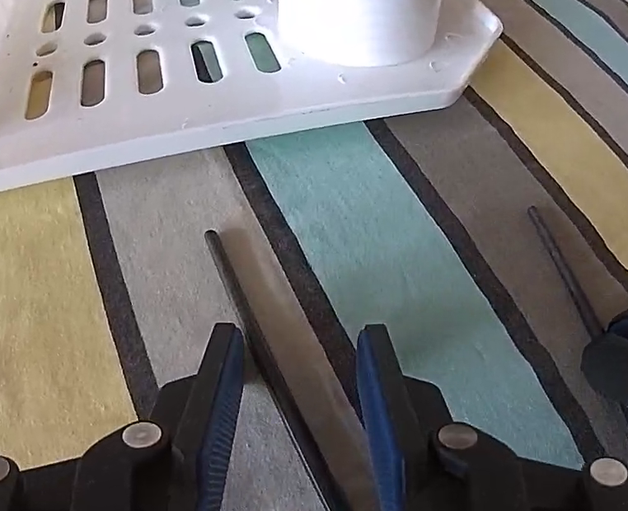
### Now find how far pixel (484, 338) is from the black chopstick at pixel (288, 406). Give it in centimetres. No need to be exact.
approx. 6 centimetres

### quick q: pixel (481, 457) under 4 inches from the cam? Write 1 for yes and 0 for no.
1

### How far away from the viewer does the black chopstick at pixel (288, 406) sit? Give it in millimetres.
approx. 125 millimetres

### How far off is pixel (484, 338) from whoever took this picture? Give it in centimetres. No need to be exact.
approx. 14 centimetres

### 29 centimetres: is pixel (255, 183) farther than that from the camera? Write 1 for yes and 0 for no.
0

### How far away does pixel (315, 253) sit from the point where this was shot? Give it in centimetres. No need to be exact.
approx. 15 centimetres

